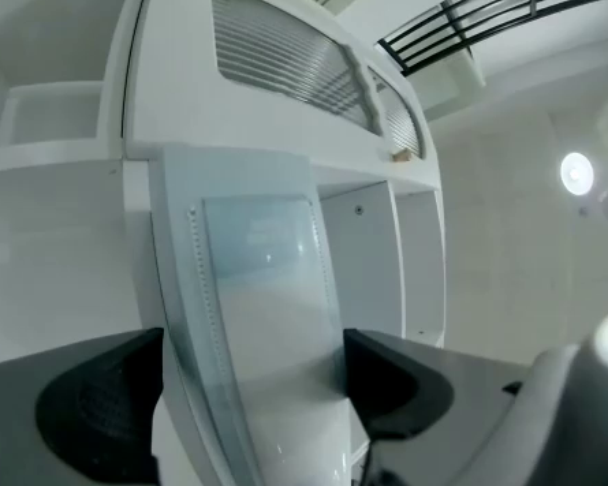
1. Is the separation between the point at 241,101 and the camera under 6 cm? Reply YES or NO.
NO
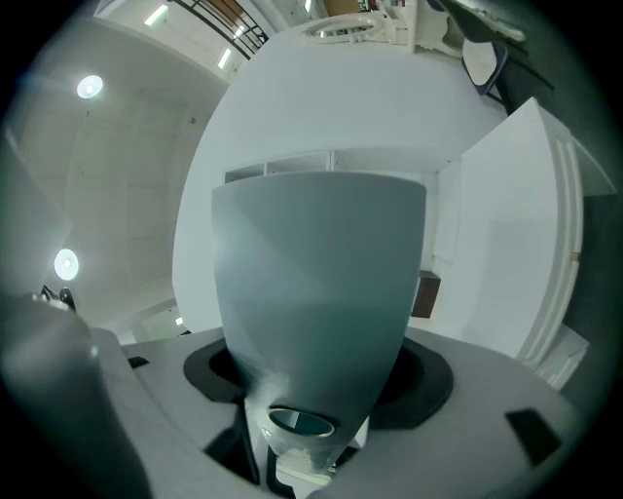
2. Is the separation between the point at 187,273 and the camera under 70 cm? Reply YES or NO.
NO
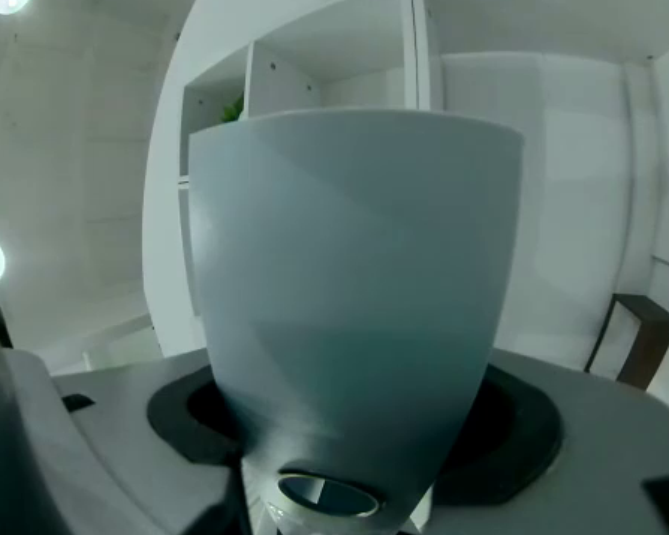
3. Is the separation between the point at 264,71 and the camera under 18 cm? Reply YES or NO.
NO
